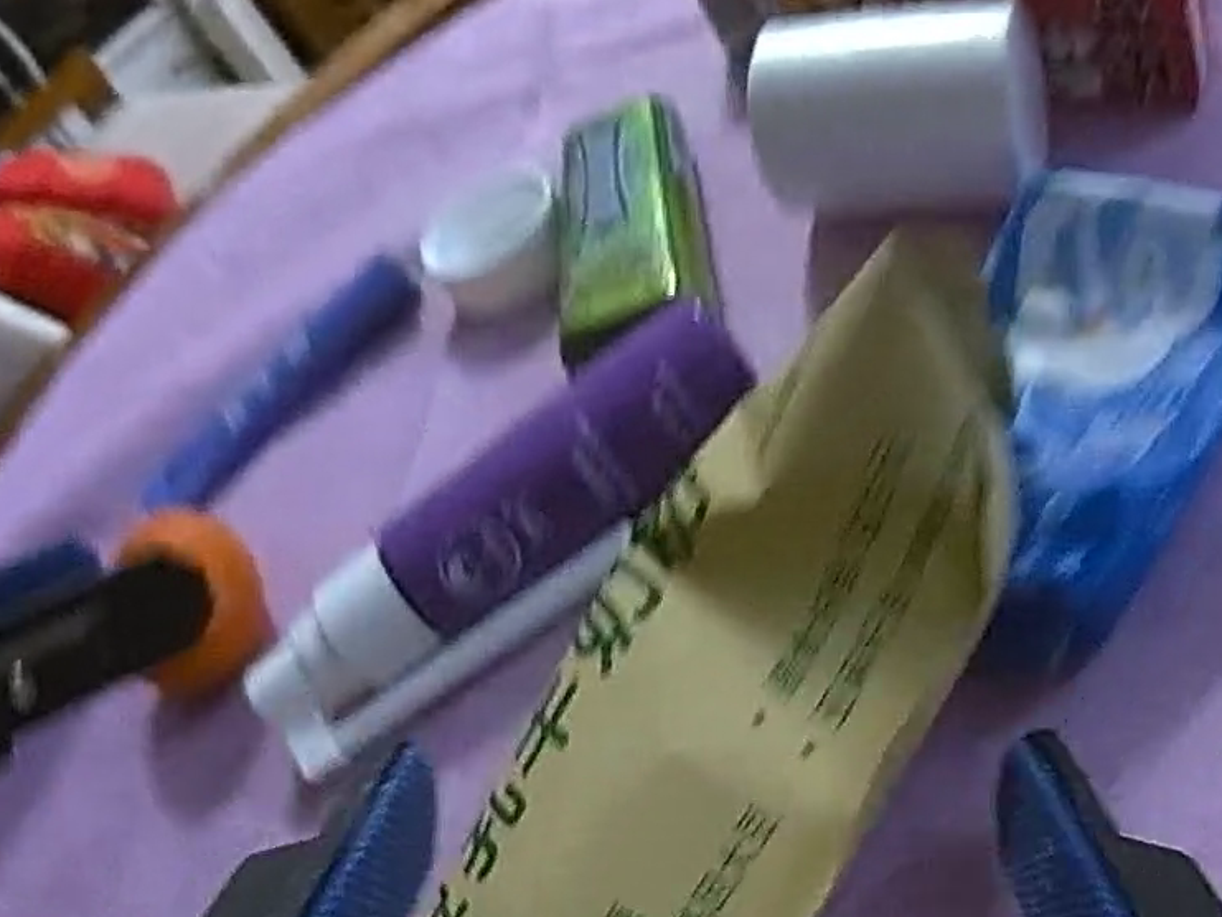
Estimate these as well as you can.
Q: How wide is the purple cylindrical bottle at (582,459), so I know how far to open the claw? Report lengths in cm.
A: 2.5 centimeters
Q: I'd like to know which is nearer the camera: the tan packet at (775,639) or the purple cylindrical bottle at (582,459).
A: the tan packet
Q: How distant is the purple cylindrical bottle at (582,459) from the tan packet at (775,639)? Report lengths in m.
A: 0.063 meters
